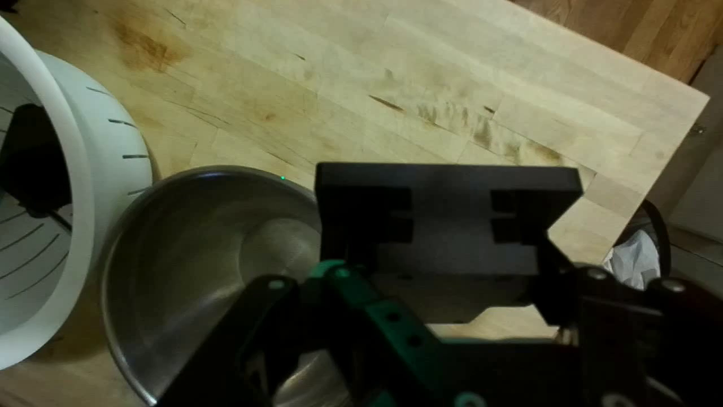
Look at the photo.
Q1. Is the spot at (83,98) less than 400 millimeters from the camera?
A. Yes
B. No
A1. A

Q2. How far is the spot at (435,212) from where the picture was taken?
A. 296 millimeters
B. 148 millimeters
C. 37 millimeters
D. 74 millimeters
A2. B

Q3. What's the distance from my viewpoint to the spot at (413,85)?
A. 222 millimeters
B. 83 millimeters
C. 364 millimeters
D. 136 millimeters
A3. C

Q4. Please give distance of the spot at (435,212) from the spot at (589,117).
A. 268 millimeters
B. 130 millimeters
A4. A

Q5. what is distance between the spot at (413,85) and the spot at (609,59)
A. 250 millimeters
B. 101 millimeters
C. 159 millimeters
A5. C

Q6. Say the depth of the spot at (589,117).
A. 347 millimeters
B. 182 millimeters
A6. A

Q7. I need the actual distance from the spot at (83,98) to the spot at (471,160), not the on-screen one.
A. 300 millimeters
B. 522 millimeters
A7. A

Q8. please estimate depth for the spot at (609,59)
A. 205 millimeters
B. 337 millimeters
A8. B

